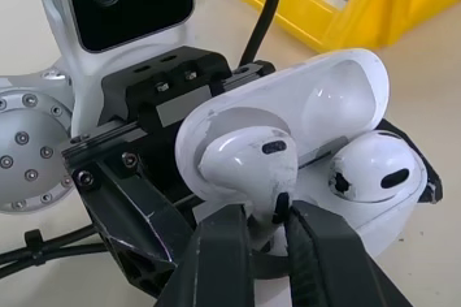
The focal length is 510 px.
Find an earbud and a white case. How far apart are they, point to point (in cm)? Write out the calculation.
Earbud: pixel (247, 155), depth ≈ 10.9 cm
White case: pixel (318, 147), depth ≈ 12.7 cm
Gap across the image ≈ 1.8 cm
Depth gap = 12.7 - 10.9 = 1.8 cm
Straight-line distance = √(gap across the image² + depth gap²) = √(1.8² + 1.8²) = 2.5 cm
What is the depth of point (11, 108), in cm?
20.5
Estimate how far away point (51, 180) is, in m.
0.221
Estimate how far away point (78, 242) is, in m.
0.260
